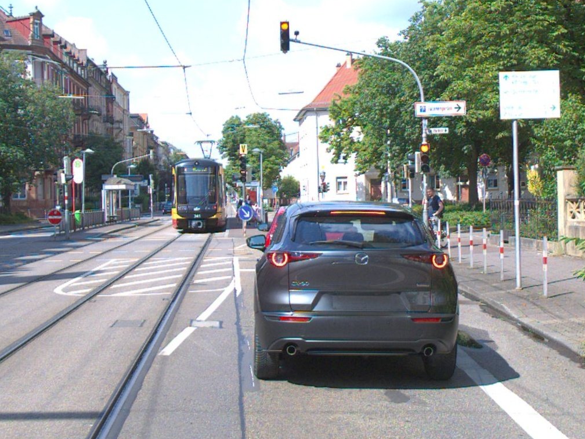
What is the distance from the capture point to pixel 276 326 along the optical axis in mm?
7738

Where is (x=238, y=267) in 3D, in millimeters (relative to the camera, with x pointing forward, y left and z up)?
(21780, 1237, -1070)

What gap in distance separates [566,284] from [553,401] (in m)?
8.87

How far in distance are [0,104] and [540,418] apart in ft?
201

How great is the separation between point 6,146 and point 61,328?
2511 inches

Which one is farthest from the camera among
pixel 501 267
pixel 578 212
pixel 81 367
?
pixel 578 212

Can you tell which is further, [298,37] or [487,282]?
[298,37]

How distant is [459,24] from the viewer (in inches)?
1386

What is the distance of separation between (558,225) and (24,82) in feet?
193

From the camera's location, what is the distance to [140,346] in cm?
992

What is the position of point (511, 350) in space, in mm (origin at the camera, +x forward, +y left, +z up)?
(10138, -2371, -1353)

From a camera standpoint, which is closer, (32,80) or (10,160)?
(10,160)

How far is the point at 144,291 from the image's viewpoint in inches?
636

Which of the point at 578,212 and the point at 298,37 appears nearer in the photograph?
the point at 578,212

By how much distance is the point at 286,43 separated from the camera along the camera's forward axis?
89.1 feet

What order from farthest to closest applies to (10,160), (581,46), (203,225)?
(10,160)
(203,225)
(581,46)

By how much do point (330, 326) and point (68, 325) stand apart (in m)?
5.45

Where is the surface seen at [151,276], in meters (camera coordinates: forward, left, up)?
(19.50, 2.93, -1.12)

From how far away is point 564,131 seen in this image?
905 inches

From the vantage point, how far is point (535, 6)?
107ft

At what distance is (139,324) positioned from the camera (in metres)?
11.7

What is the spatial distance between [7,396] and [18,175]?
70418mm

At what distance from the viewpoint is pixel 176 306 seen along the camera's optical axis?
13673mm
